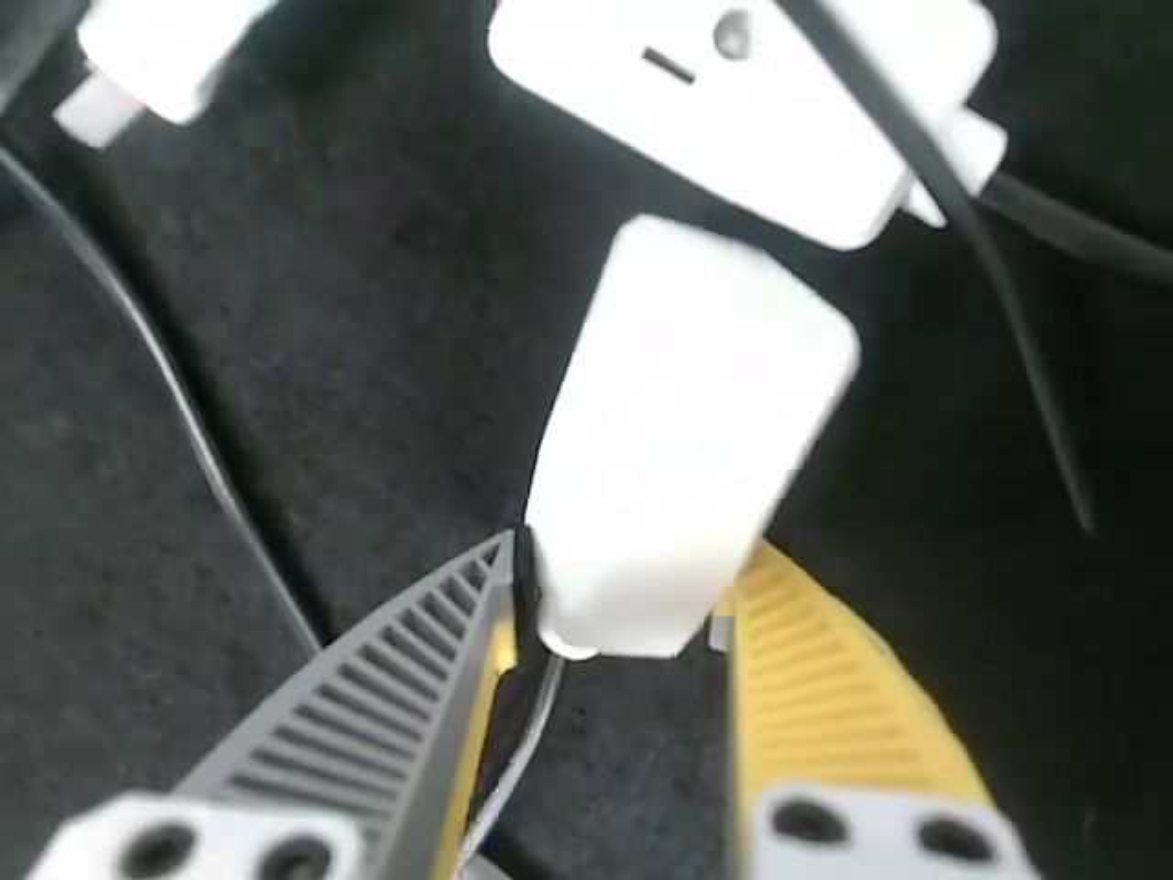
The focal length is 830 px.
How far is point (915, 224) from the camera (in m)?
0.113
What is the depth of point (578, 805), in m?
0.142
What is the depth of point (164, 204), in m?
0.125
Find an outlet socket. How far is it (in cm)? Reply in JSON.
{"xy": [734, 90], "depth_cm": 9.7}
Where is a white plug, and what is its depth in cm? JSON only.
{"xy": [688, 431], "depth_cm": 9.6}
